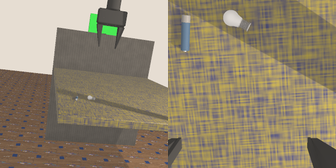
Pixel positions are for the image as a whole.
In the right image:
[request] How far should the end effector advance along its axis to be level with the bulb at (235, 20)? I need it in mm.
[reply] 221
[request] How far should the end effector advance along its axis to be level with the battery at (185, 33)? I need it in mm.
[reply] 228
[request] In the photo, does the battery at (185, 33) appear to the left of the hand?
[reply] yes
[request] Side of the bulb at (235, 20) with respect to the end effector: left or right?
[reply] left
